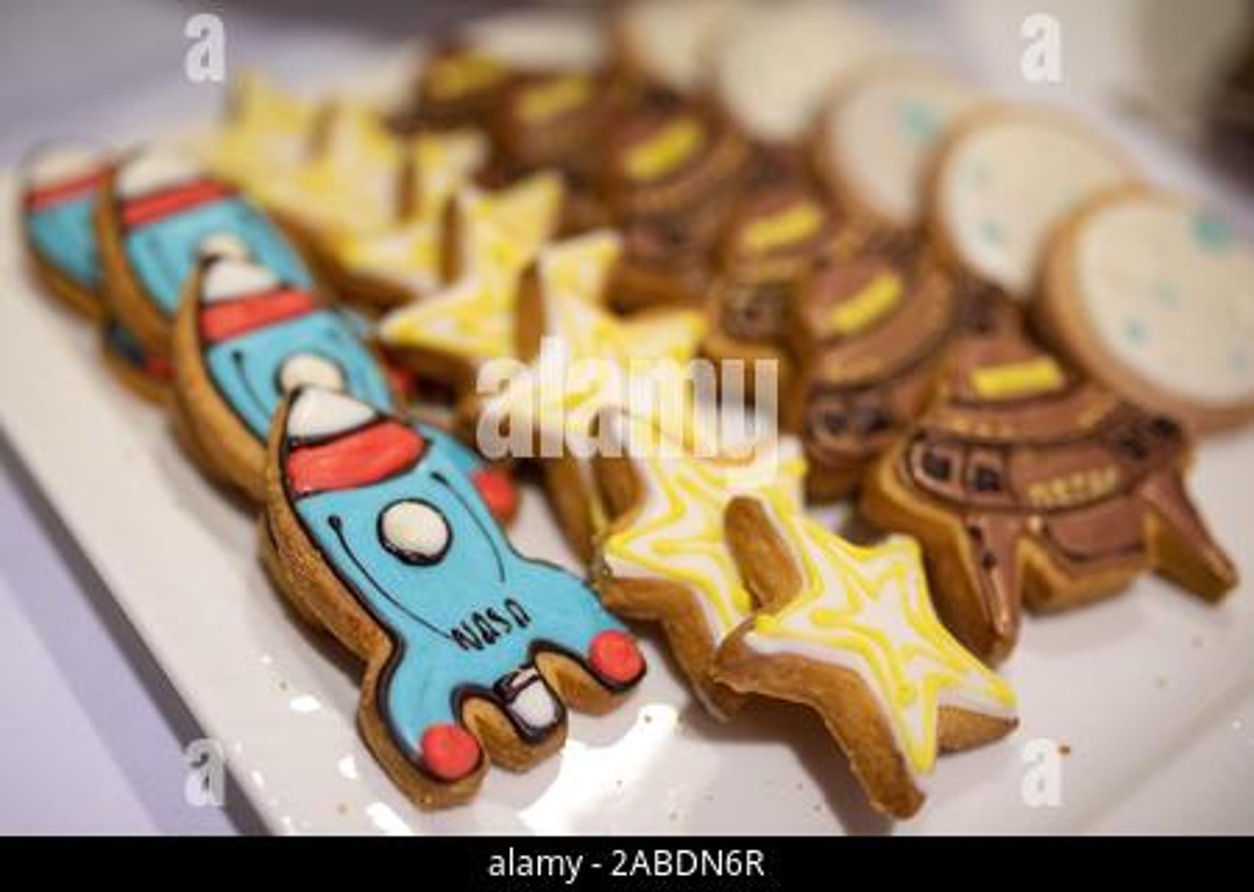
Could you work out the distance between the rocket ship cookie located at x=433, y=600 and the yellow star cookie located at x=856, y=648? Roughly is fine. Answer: around 9cm
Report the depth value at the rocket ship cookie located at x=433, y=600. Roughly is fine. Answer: around 42cm
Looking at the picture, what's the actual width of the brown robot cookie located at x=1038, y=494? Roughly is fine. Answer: around 8cm
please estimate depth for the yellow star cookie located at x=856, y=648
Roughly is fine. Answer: around 41cm
